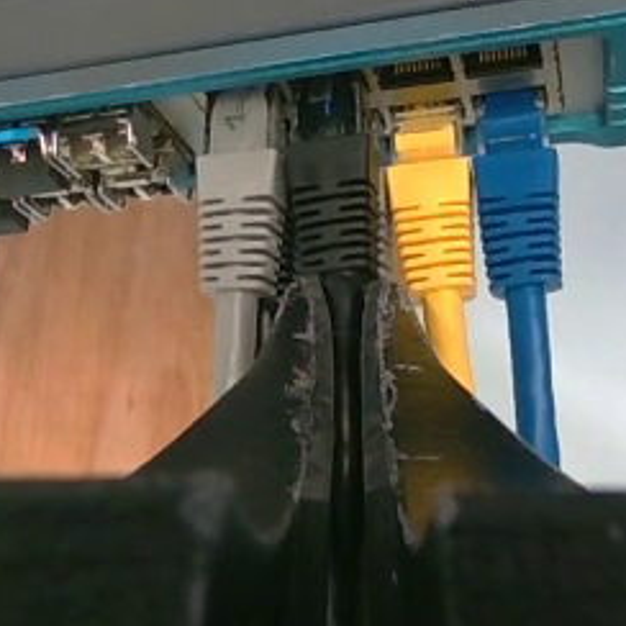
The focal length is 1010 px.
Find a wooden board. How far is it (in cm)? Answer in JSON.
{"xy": [85, 378], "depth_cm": 46.9}
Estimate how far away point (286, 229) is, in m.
0.160
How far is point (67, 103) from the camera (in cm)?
15.9
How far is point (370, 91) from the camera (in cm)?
16.6
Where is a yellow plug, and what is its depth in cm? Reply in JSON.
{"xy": [427, 180], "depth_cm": 16.1}
